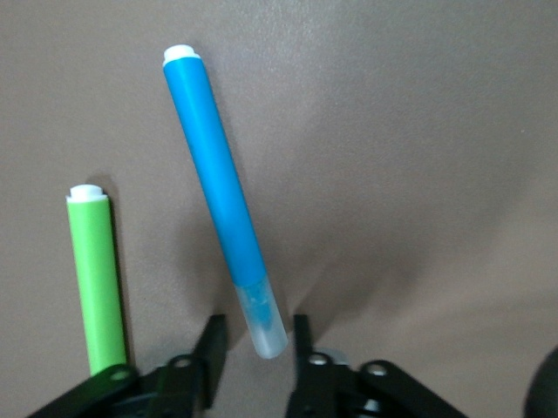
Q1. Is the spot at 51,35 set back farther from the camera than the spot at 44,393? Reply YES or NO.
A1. NO

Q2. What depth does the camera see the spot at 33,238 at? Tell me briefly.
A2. I'd say 0.148 metres.

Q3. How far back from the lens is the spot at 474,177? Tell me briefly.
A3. I'd say 0.144 metres.

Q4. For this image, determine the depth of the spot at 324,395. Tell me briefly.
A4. I'd say 0.091 metres.

